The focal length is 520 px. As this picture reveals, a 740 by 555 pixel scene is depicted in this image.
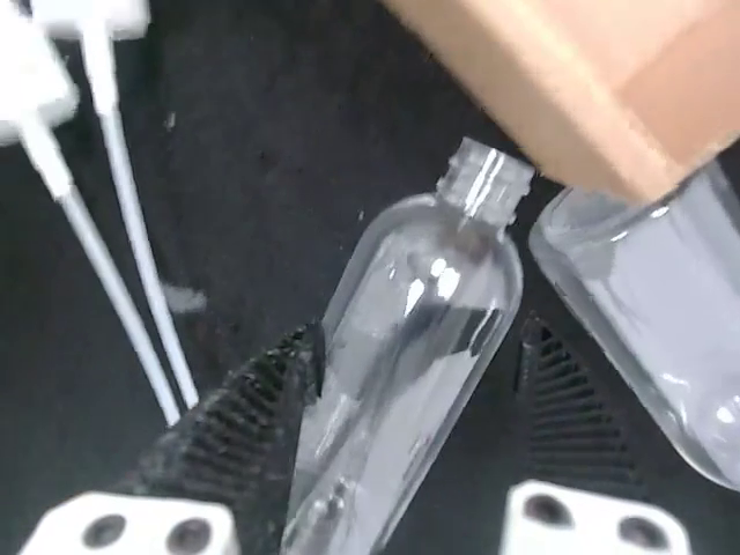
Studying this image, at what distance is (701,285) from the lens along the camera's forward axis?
14.6cm

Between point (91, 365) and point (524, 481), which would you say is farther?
point (91, 365)

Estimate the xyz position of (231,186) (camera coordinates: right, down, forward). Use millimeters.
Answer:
(-35, -23, 143)

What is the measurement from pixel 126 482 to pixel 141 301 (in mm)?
76

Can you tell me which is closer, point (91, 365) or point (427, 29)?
point (427, 29)

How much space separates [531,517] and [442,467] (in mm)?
99

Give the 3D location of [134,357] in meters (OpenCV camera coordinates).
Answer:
(-0.067, 0.025, 0.155)

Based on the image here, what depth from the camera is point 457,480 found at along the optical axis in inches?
6.77

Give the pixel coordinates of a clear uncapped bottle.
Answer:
(406, 335)

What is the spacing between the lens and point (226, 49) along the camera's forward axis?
5.28 inches

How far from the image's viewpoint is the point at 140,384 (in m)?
0.157

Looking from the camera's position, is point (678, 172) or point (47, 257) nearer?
point (678, 172)

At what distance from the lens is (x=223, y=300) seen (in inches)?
5.95

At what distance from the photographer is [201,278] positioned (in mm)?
149

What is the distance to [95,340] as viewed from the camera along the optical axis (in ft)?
0.503

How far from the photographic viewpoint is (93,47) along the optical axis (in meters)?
0.124

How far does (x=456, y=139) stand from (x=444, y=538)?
131mm

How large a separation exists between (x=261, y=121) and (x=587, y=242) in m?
0.093
